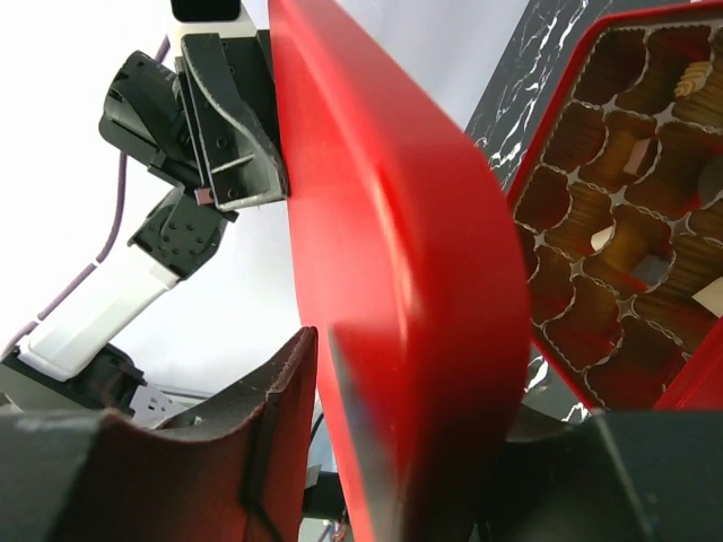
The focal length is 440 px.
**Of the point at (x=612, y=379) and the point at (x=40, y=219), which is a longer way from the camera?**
The point at (x=40, y=219)

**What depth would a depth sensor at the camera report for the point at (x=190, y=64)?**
24.6 centimetres

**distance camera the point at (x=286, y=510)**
9.1 centimetres

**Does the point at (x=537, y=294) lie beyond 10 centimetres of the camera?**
Yes

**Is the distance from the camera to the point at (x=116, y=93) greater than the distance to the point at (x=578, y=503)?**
Yes

